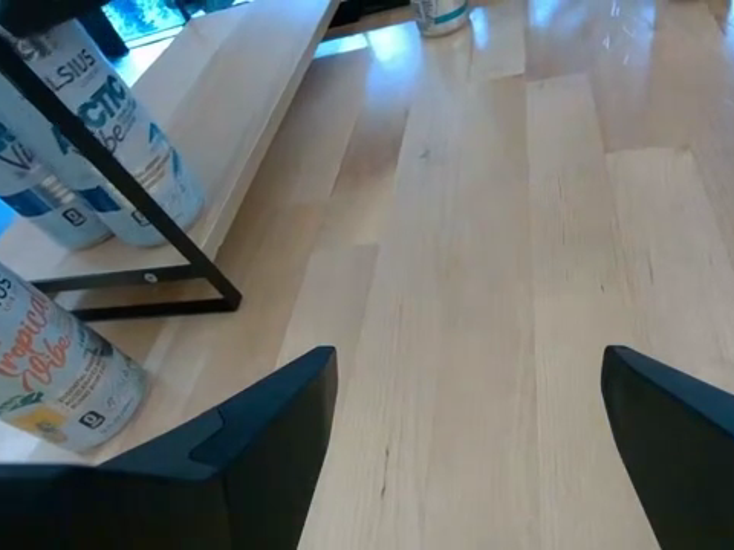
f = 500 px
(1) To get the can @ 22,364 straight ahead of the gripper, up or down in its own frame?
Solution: Go down.
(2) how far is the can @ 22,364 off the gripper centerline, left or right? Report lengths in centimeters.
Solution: Something like 18.8 centimeters to the left.
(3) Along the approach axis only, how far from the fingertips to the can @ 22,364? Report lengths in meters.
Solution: Approx. 0.096 meters.
